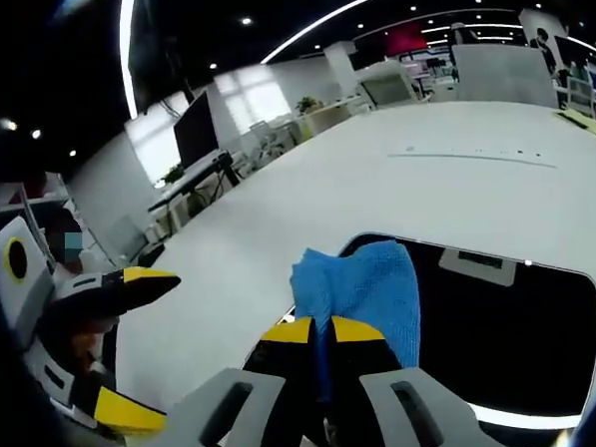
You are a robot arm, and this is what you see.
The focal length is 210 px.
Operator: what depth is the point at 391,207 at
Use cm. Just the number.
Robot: 21.2
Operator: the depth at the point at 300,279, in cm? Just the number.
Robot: 14.0
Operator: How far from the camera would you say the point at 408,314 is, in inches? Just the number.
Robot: 3.9
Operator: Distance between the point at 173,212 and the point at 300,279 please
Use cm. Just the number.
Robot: 192.1
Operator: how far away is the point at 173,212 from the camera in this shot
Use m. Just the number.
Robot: 1.676
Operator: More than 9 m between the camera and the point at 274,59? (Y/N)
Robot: N
